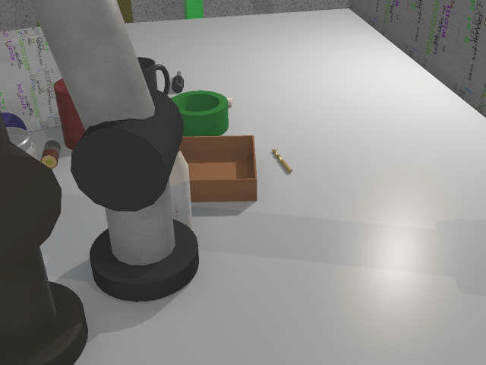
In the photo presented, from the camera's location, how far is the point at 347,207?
0.834 metres

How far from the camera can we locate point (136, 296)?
0.666 meters

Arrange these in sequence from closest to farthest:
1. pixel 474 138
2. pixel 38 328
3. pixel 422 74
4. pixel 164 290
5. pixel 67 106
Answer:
pixel 38 328 < pixel 164 290 < pixel 67 106 < pixel 474 138 < pixel 422 74

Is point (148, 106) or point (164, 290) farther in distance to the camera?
point (164, 290)

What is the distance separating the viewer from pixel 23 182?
0.482 m

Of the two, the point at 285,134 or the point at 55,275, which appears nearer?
the point at 55,275

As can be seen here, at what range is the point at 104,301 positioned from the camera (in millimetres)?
676

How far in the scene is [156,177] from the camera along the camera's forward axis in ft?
1.937

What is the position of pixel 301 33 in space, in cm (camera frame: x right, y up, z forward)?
(15.2, 38.3, 149.7)

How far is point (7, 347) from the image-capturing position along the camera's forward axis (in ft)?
1.857

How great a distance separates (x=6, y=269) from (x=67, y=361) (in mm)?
125

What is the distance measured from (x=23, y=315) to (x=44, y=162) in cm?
41.7

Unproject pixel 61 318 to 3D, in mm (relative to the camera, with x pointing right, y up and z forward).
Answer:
(-190, -142, 605)

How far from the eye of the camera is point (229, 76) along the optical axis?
4.125 ft

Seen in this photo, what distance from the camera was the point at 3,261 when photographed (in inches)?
19.55

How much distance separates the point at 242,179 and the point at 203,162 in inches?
5.17

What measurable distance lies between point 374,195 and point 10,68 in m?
0.634

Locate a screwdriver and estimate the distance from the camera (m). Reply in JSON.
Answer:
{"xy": [178, 83], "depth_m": 1.172}
